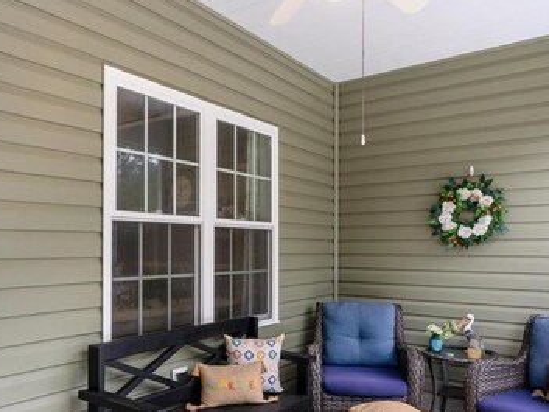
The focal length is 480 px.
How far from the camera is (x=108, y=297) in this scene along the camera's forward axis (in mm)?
2560

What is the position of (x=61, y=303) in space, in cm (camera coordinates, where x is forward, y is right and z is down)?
(235, -109, 50)

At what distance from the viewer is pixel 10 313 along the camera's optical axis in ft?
7.01

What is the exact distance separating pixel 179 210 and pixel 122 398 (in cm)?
130

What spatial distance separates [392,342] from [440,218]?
1.13 meters

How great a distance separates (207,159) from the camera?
132 inches

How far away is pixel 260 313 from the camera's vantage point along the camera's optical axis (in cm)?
384

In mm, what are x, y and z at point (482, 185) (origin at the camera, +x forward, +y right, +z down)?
(4007, 1677, -147)

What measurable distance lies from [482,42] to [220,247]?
104 inches

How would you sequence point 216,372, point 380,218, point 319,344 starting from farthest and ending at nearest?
point 380,218, point 319,344, point 216,372

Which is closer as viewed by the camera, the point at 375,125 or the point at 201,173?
the point at 201,173

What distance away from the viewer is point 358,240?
464 cm

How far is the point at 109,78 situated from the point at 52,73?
332mm

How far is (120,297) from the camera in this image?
2673 mm

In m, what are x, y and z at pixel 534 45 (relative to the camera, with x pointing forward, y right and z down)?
(3.97, 2.00, -1.22)

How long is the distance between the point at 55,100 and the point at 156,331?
1.42 m

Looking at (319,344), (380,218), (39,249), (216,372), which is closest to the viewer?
(39,249)

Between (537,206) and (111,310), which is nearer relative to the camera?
(111,310)

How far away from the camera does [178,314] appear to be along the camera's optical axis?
3060 mm

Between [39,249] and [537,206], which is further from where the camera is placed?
[537,206]

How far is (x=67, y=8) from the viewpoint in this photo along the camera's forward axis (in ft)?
8.23

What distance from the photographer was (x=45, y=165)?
235cm

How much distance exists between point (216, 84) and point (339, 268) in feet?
7.21
